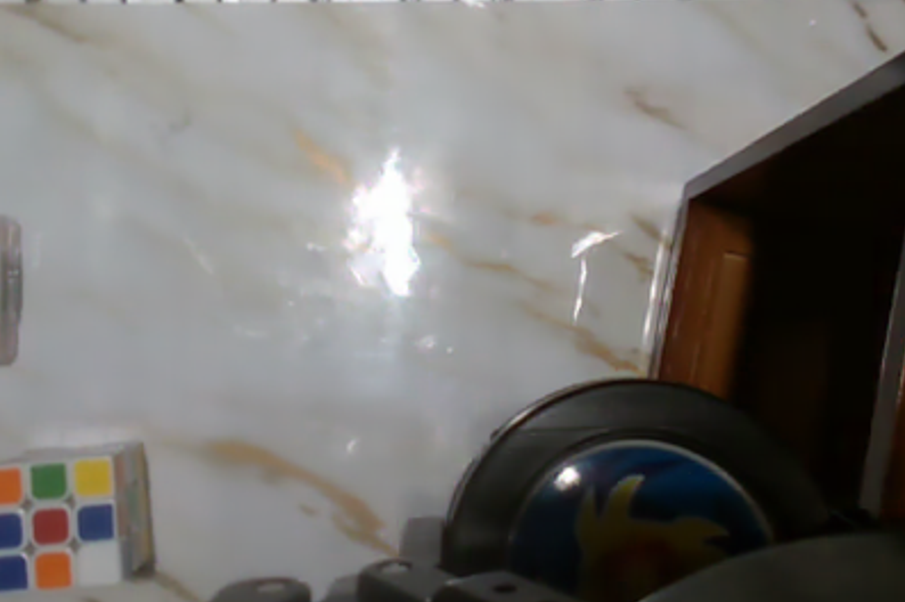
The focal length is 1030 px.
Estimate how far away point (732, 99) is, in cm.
51.3
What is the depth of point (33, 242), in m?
0.50
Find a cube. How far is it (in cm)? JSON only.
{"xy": [67, 498], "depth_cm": 43.9}
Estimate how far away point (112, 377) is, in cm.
49.7
